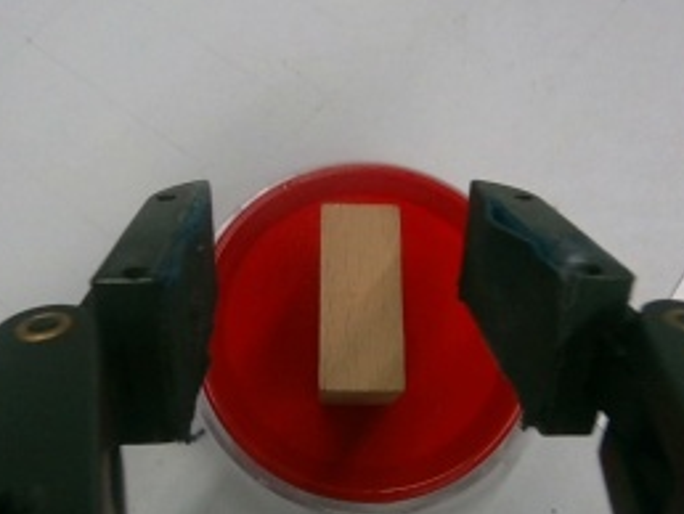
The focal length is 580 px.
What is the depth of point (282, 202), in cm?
13.5
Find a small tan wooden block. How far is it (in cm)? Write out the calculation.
Location: (361, 284)
Edges: (322, 304), (401, 304)
Size in the image = 401 - 322 = 79 px
True size ≈ 1.4 cm
Depth = focal length × true size / size in the image = 580 × 1.4 / 79 = 10.3 cm
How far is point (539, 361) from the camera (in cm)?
7.8
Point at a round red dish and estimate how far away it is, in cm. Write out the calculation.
Location: (351, 454)
Edges: (305, 177), (388, 503)
Size in the image = √((388 - 305)² + (503 - 177)²) = 336 px
True size ≈ 7.3 cm
Depth = focal length × true size / size in the image = 580 × 7.3 / 336 = 12.6 cm
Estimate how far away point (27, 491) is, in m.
0.05
